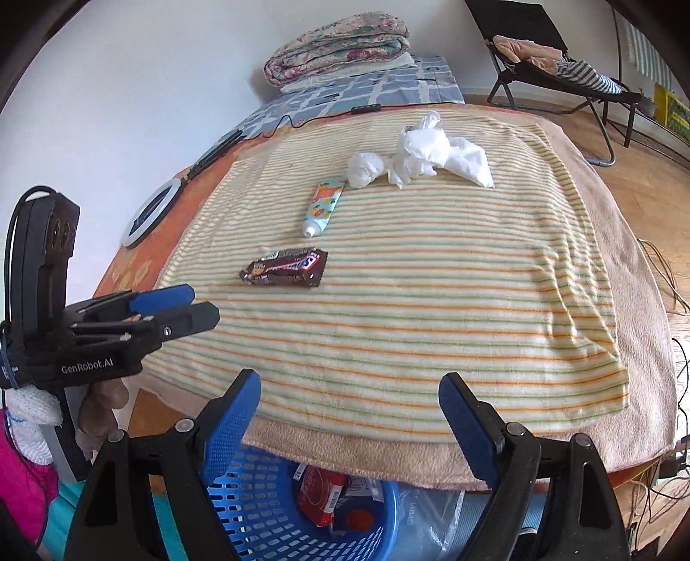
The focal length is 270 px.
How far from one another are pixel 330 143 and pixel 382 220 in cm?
23.0

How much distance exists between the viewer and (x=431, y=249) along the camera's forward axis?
0.726 feet

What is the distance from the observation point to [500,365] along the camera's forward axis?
15.8 cm

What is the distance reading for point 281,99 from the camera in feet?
3.35

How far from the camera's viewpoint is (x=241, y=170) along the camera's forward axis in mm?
449

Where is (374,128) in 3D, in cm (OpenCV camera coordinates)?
(4.5, -28.5, 37.3)

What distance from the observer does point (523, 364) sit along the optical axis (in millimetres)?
152

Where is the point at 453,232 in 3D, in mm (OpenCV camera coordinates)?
(97, -62, 225)

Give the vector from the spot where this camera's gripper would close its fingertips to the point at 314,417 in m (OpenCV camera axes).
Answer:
(-0.025, 0.048, 0.047)

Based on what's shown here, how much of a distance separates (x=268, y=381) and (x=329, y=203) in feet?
0.63

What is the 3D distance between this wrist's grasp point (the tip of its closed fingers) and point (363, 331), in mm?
75

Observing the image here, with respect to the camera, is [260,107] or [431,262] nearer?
[431,262]

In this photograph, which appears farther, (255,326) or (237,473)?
(237,473)

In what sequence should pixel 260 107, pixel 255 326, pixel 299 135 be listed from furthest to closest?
pixel 260 107, pixel 299 135, pixel 255 326

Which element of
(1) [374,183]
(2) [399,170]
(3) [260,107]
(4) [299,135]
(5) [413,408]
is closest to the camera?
(5) [413,408]

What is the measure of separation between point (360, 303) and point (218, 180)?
0.51 m

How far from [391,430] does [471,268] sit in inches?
5.53

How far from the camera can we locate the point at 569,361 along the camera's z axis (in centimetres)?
14.0

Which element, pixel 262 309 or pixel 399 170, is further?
pixel 399 170

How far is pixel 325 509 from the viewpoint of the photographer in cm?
33.0

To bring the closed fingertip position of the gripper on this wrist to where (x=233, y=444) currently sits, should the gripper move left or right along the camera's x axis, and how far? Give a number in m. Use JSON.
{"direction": "left", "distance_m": 0.043}

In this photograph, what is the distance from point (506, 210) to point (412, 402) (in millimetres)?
206

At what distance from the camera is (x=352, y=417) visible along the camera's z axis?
0.552ft

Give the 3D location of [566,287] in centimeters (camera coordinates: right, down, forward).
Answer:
(17.7, -1.0, 16.0)

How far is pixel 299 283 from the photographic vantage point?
242 millimetres

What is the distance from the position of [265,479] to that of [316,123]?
0.73 meters

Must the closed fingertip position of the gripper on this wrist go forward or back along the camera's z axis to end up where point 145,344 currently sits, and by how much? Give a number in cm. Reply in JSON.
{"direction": "back", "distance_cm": 1.9}
